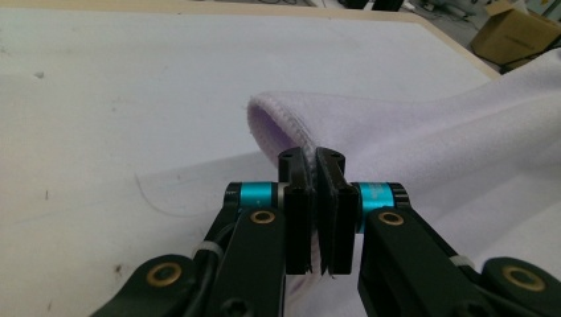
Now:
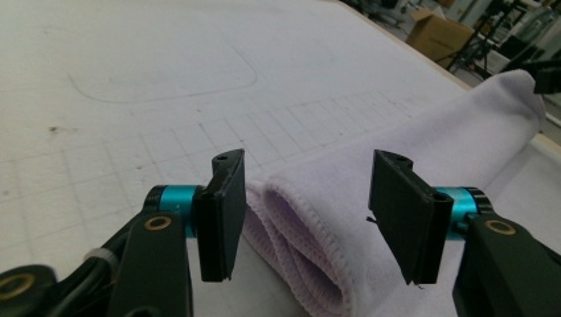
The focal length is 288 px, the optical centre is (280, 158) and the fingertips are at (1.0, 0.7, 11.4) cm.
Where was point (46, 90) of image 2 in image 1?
[112, 202]
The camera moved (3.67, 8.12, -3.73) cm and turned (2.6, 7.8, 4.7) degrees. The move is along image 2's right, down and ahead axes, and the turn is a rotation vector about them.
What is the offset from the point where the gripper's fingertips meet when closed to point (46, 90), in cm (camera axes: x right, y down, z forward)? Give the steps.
Same point in image 1: (112, 202)
Lens distortion: small
With the camera's turn undone = (112, 202) rotated by (-2.6, -7.8, -4.7) degrees = (58, 237)
Parallax in y = 237 − 90 = 147 px
Pixels from centre = 237 − 158 = 79 px
Depth = (focal length × move down − pixels from centre × move ahead) / parallax = (288 × 8.12 − 79 × (-3.73)) / 147 = (2338.56 − (-294.67)) / 147 = 2633.23 / 147 = 17.9 cm
Right of the camera ≈ -14.7 cm
Down from the camera ≈ -4.3 cm
Offset = (right, down, depth) − fingertips = (-14.7, -4.3, 17.9) − (1.0, 0.7, 11.4) = (-15.7, -5.0, 6.5) cm
Between the fingers? no
